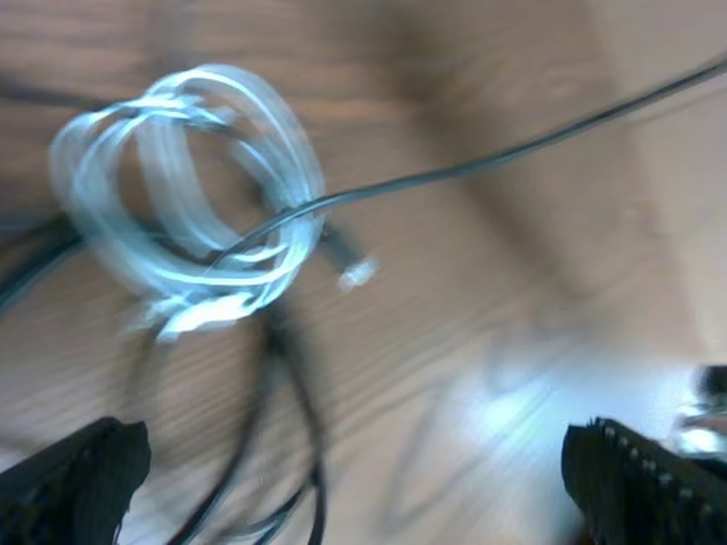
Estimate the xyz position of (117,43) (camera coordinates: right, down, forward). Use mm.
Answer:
(-119, -111, 235)

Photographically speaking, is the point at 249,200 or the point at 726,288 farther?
the point at 726,288

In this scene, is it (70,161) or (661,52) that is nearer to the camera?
(70,161)

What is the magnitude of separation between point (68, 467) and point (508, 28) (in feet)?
2.001

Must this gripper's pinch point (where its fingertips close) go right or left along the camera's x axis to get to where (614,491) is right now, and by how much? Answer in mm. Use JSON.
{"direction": "right", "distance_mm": 48}

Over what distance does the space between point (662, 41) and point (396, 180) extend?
585 mm

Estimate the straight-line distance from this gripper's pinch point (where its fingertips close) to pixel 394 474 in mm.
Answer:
219

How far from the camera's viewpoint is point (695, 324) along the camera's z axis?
2.625ft

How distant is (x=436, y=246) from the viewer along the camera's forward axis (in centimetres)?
37.4

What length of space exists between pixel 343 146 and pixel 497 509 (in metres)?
0.280

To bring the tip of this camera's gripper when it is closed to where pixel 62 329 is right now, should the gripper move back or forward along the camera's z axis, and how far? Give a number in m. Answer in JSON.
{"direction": "forward", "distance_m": 0.098}

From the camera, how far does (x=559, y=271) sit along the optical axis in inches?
20.05

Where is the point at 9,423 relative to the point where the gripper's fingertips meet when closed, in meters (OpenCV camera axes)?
(-0.126, 0.021, 0.080)

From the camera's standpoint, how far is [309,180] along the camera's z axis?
0.301m

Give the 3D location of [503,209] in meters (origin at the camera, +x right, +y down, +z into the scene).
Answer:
(0.130, -0.058, 0.457)

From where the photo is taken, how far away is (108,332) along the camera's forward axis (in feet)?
0.670

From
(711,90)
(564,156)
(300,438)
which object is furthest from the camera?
(711,90)

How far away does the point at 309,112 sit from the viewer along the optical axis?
1.030 feet

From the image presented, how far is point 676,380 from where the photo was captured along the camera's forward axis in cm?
69.3

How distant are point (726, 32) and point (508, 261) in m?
0.508

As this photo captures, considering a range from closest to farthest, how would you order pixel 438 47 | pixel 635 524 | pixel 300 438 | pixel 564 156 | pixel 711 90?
pixel 635 524, pixel 300 438, pixel 438 47, pixel 564 156, pixel 711 90

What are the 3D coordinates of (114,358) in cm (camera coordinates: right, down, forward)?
(-10.4, 3.6, 20.4)

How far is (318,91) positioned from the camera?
0.324 meters

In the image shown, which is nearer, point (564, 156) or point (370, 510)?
point (370, 510)

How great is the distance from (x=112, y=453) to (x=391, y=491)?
22.8cm

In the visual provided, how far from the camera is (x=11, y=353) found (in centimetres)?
18.0

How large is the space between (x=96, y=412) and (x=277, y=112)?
7.52 inches
